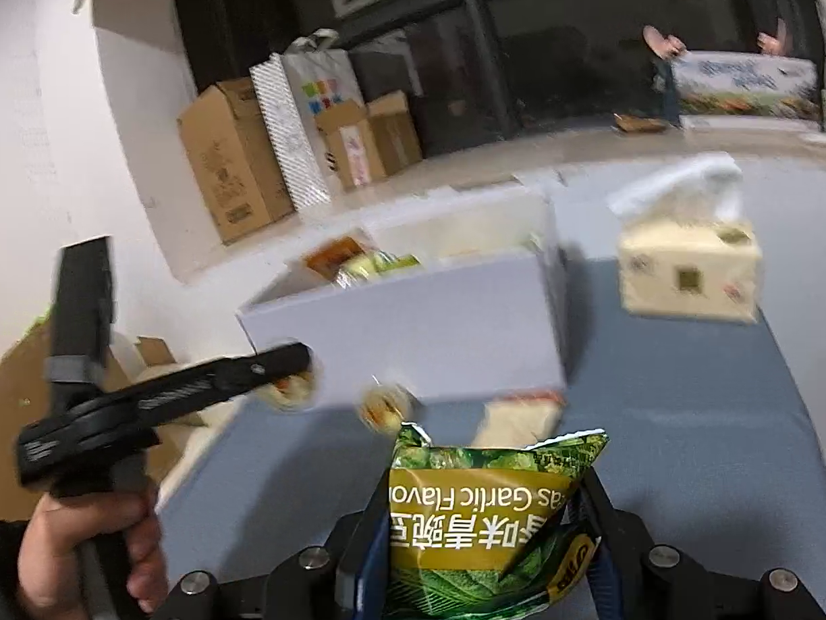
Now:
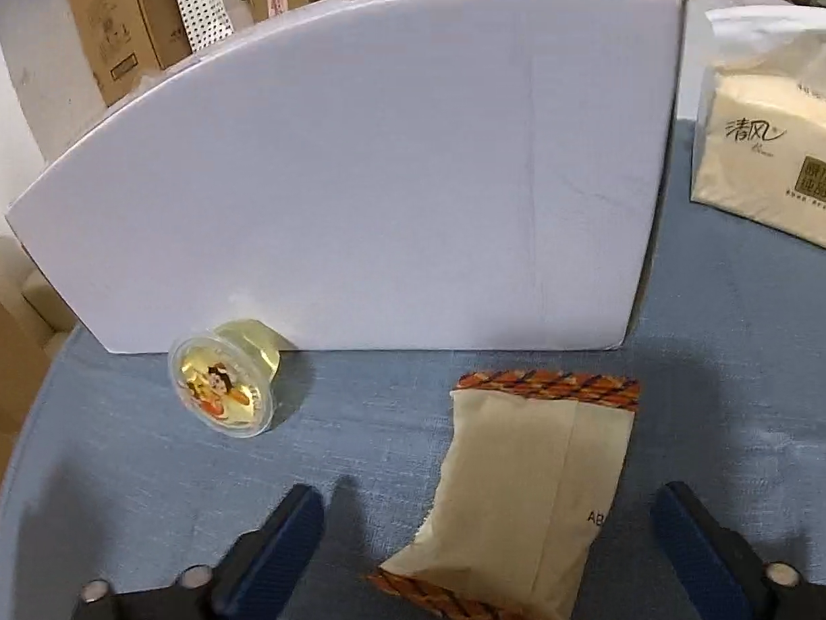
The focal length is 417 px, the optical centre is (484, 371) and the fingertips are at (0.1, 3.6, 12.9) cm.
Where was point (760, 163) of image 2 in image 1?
[650, 281]
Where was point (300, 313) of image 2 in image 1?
[416, 373]
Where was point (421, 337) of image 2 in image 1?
[474, 385]
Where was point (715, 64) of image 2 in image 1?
[619, 226]
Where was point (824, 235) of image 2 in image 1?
[706, 309]
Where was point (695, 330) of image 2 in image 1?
[608, 374]
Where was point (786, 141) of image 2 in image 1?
[658, 263]
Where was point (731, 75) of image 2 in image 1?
[632, 228]
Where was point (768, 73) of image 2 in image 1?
[654, 219]
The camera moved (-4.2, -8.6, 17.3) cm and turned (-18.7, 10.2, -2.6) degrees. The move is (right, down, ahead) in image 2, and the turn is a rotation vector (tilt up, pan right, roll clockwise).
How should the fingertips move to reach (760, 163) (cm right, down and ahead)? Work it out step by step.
Same point in image 1: (650, 281)
Lens distortion: too large to triangulate
Estimated depth: about 15.8 cm
Right of the camera: about 14.1 cm
Down from the camera: about -10.6 cm
From the fingertips = (right, down, depth) - fingertips = (14.1, -10.6, 15.8) - (0.1, 3.6, 12.9) = (14.0, -14.2, 2.9) cm
Between the fingers? no
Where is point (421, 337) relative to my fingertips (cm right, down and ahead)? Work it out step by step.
Same point in image 1: (474, 385)
Lens distortion: small
Without the rotation = (474, 385) rotated by (18.7, -10.2, 2.6) degrees = (398, 241)
Disparity in y = 241 - 337 = -96 px
Pixels from centre = 241 - 371 = -130 px
Depth = (focal length * move down - pixels from centre * move ahead) / disparity = (417 * (-8.6) - (-130) * 17.3) / (-96) = (-3586.2 - (-2249)) / (-96) = -1337.2 / (-96) = 13.9 cm
Right of the camera = (x - centre x) * depth / focal length = (421 - 484) * 13.9 / 417 = -2.1 cm
Down from the camera = (y - centre y) * depth / focal length = (337 - 371) * 13.9 / 417 = -1.1 cm
From the fingertips = (right, down, depth) - fingertips = (-2.1, -1.1, 13.9) - (0.1, 3.6, 12.9) = (-2.2, -4.7, 1.0) cm
Between the fingers? no
